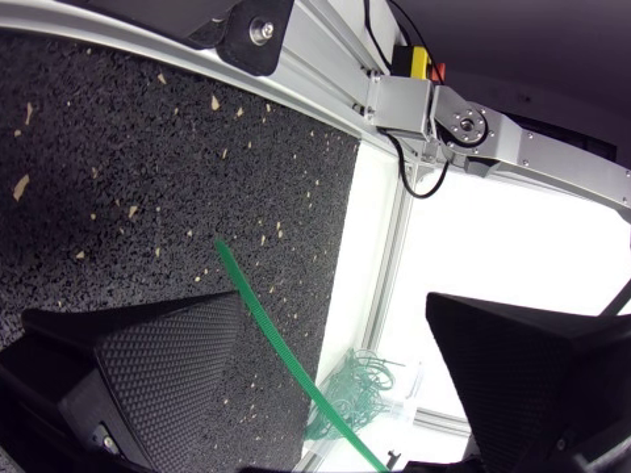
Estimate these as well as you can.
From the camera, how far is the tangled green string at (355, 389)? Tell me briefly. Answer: The estimated depth of the tangled green string at (355, 389) from the camera is 18.9 in.
